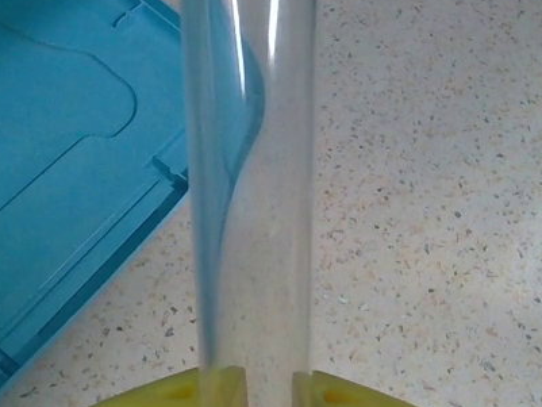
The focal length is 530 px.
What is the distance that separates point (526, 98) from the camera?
12.73 inches

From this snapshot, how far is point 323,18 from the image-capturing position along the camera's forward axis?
314 millimetres

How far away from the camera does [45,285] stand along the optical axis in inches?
8.47

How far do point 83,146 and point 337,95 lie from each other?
0.139 m

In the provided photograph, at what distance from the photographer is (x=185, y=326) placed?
0.227 metres

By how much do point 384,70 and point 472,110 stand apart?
2.21 inches

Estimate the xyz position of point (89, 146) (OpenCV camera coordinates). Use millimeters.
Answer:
(-85, -27, 243)

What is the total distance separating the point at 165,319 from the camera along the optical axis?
8.91 inches

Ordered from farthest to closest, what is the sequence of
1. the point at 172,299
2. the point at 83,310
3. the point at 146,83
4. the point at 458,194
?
the point at 458,194 → the point at 146,83 → the point at 172,299 → the point at 83,310

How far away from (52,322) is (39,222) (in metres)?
0.044

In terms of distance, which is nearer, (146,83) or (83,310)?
(83,310)

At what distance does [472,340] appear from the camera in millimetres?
253

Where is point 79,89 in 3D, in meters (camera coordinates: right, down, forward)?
(-0.094, -0.056, 0.255)

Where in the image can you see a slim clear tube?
(250,153)

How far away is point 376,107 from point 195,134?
10.8 cm

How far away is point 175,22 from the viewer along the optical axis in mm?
275

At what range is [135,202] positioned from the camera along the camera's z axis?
23.8 cm

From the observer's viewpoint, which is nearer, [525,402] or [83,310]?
[83,310]
